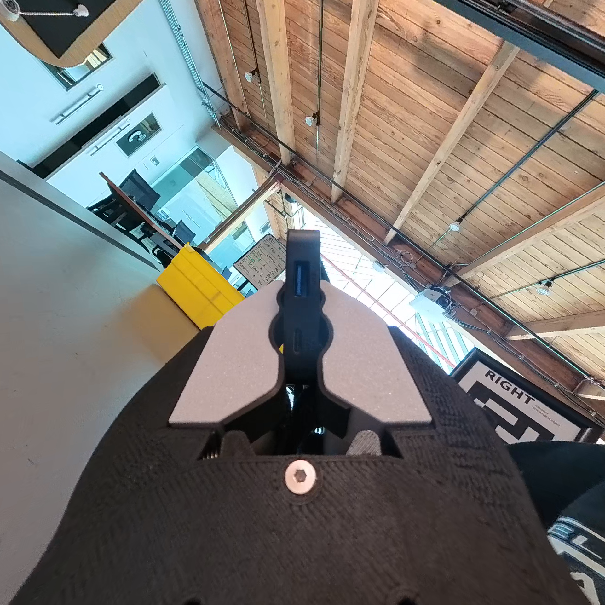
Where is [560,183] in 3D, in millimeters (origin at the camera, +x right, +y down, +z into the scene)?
(2293, -1059, 2259)

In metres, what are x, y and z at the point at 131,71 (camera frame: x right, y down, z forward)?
(-2.520, -3.407, 3.742)

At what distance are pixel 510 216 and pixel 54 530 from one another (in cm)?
376.9

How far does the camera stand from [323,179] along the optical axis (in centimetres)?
481.9

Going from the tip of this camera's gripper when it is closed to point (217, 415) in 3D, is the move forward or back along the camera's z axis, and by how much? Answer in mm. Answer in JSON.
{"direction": "back", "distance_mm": 79}

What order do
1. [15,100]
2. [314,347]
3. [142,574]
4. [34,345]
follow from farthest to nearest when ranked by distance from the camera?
[15,100] > [34,345] > [314,347] > [142,574]

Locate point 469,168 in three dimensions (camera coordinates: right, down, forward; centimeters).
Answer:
(179.5, -144.0, 272.0)

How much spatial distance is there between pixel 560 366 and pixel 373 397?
18.183ft

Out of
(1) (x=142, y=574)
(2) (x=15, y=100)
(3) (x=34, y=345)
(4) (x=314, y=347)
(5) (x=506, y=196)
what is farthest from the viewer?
(2) (x=15, y=100)

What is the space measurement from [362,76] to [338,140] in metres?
0.736

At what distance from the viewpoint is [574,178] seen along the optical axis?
7.109ft

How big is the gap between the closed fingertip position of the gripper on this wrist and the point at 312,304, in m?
0.048

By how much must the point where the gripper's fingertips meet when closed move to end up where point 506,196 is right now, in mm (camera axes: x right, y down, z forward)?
(2150, -1105, 2526)

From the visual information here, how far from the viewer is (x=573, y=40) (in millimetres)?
1394

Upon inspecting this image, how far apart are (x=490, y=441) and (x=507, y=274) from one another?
4390 millimetres

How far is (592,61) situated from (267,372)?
2472 mm

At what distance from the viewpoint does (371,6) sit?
2.187 m

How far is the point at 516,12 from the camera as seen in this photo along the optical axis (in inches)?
58.16

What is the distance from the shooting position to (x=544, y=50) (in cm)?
145.9

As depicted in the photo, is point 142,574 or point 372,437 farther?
point 372,437

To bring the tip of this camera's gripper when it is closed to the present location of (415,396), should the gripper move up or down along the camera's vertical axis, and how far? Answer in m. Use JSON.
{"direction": "down", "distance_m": 0.035}

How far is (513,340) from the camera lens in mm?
4031

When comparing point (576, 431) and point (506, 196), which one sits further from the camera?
point (506, 196)

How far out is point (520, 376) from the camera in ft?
1.846

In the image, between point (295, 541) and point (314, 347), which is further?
point (314, 347)

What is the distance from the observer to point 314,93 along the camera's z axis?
11.383 ft

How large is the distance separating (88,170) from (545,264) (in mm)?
6534
